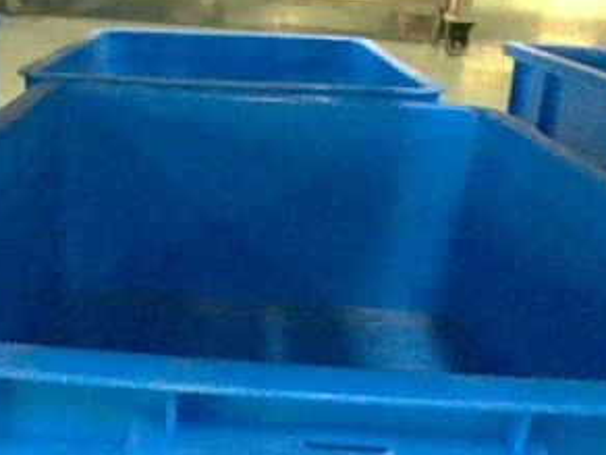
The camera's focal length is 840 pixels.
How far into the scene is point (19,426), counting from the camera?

Roughly 192 mm from the viewpoint.

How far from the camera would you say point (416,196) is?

It's about 608 mm away.

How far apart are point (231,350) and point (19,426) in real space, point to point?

Best guess: 367 mm.

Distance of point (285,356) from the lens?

Roughly 558 mm.

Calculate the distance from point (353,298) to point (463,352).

Just about 96 mm.

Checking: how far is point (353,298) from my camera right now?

Maybe 627 mm.

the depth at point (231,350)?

Maybe 556 mm.

